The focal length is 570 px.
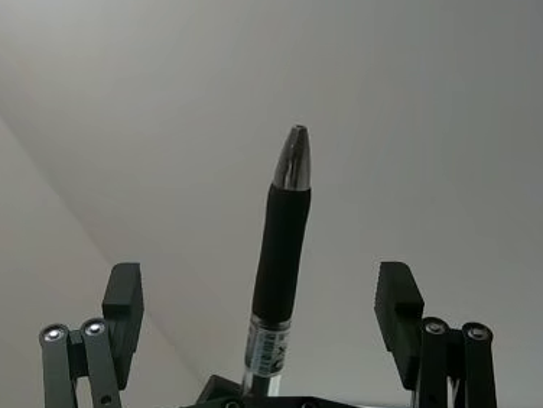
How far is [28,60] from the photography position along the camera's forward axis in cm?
68.5

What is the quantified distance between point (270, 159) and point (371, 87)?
0.459 ft

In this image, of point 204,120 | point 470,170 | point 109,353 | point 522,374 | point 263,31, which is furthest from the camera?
point 204,120

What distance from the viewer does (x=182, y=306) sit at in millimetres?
825

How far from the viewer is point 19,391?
732mm

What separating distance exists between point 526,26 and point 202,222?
1.374 ft

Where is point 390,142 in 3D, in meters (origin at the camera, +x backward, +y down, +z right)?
(-0.438, -0.047, 0.090)

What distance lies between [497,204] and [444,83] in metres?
0.097

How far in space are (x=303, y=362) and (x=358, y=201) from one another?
297 mm

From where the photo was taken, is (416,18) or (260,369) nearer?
(260,369)

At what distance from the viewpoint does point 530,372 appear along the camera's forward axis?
49.5 centimetres

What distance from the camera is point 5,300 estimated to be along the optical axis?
2.425ft

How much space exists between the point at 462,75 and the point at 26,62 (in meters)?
0.551

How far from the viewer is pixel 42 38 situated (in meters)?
0.636

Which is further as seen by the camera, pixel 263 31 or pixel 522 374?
pixel 522 374

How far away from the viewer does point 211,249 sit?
684 mm

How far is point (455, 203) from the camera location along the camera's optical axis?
1.432 ft

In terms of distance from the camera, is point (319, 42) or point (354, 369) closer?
point (319, 42)

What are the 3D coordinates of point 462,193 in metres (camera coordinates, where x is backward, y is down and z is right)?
(-0.426, -0.009, 0.138)

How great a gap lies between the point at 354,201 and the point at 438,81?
146 millimetres

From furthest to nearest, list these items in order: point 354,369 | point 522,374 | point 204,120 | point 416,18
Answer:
1. point 354,369
2. point 204,120
3. point 522,374
4. point 416,18

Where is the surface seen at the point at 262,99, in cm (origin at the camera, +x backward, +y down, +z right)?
(-49.0, -9.2, -0.9)

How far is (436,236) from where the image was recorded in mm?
467
